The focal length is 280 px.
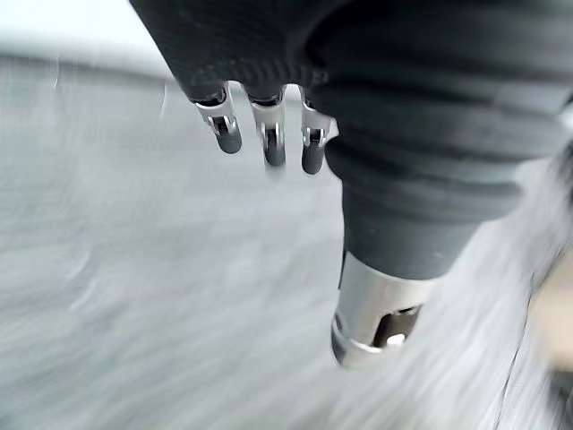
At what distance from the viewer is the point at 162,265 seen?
0.636 metres

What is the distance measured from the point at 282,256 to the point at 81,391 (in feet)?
1.752

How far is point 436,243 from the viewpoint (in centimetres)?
5.9

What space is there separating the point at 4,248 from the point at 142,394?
364 millimetres

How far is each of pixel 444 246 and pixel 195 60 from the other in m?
0.084

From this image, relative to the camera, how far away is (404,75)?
0.046m

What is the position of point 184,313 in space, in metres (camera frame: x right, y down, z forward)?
(-0.247, 0.188, 0.641)

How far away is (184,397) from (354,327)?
65.8 cm

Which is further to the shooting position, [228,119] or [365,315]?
[228,119]

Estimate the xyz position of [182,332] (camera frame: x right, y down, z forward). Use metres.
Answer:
(-0.248, 0.228, 0.628)

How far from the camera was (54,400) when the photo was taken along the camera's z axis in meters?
0.475

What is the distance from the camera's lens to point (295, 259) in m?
0.881

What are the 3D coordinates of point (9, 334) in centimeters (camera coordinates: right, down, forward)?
(-47.3, 17.4, 46.3)

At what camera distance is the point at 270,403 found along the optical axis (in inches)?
27.71

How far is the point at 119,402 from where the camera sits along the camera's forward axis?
0.528 meters

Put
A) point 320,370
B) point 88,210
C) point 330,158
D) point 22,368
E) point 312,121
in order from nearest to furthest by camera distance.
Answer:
point 330,158 → point 312,121 → point 22,368 → point 88,210 → point 320,370

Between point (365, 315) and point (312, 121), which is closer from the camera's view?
point (365, 315)

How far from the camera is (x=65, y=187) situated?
0.566m

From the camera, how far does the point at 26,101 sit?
0.566 meters

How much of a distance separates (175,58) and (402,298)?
9.4cm

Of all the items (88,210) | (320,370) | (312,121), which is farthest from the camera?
(320,370)

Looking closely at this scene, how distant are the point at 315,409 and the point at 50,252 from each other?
28.65 inches

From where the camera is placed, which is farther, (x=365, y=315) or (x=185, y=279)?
(x=185, y=279)
